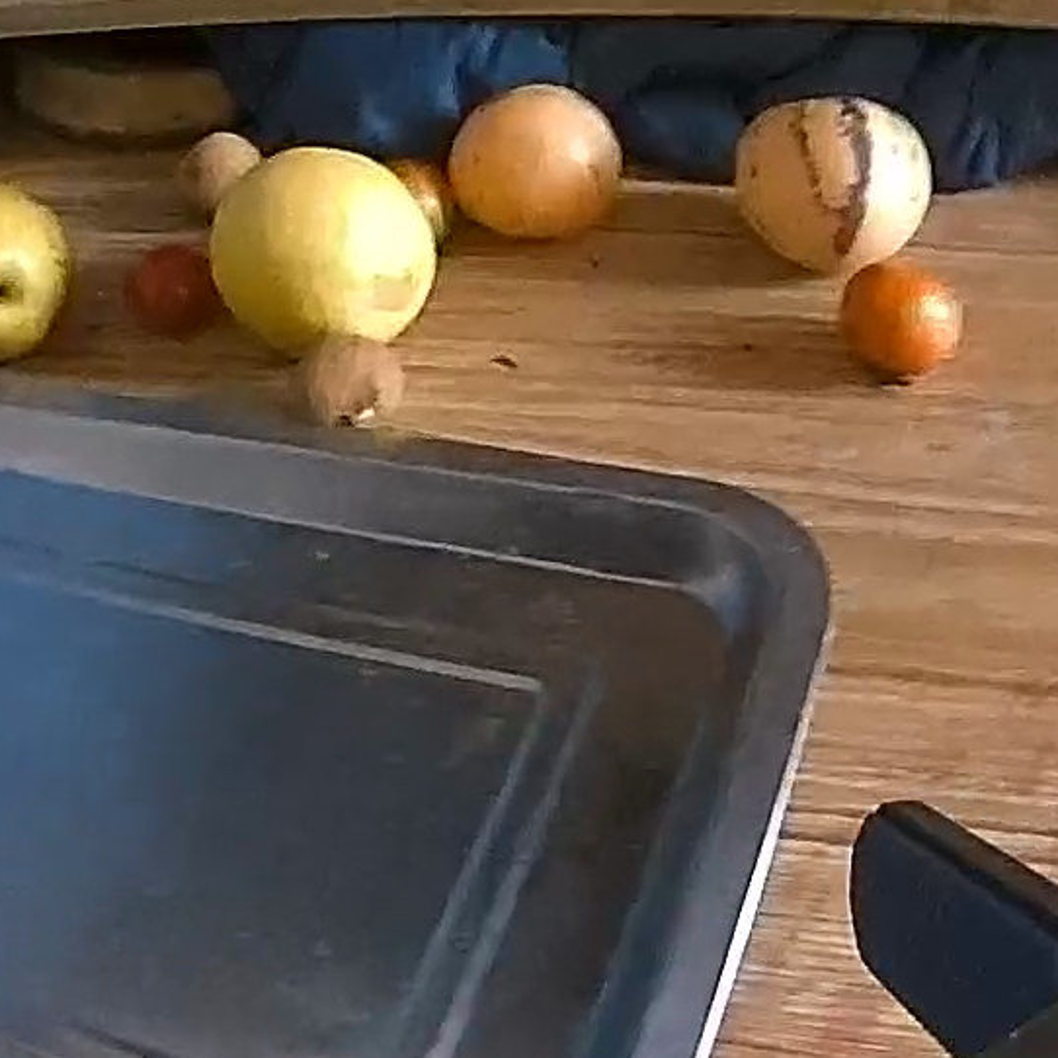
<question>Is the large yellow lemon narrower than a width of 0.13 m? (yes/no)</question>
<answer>Yes</answer>
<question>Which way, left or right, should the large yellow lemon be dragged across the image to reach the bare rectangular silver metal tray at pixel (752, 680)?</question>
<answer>Right</answer>
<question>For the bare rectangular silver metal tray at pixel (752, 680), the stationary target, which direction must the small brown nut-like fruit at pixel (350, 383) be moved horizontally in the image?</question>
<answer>Right</answer>
